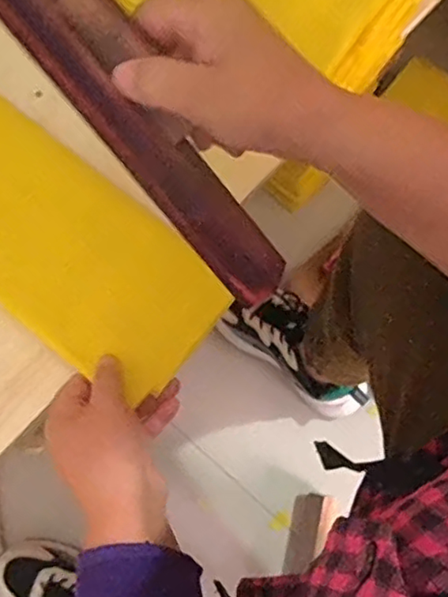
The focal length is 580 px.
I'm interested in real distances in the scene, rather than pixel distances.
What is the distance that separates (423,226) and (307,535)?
1.861ft

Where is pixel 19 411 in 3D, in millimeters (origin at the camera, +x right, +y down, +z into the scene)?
(-148, 82, 416)

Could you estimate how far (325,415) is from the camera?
825 mm

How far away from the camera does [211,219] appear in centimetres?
31.1

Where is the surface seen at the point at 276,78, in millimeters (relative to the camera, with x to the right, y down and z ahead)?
(25, -107, 290)

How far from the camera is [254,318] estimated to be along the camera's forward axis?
2.579 feet

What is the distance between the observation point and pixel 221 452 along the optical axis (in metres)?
0.814

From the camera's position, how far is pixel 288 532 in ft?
2.547

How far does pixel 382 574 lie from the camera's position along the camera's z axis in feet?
0.660

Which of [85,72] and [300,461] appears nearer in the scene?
[85,72]

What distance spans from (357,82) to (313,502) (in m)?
0.549

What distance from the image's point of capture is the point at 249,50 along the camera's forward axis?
0.284 meters

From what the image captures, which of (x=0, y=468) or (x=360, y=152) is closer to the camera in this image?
(x=360, y=152)

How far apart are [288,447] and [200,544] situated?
17.6cm

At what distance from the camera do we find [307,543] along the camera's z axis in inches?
30.14

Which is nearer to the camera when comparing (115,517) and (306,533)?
(115,517)

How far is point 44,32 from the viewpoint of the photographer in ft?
0.934

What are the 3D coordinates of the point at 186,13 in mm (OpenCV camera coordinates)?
(-18, -136, 285)

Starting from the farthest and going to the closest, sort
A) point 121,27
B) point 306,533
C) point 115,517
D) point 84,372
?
point 306,533 → point 84,372 → point 115,517 → point 121,27

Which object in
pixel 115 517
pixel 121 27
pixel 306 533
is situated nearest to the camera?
pixel 121 27

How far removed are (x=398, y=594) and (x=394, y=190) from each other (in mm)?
198

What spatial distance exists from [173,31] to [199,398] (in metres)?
0.604

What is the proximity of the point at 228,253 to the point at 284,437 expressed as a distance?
0.553m
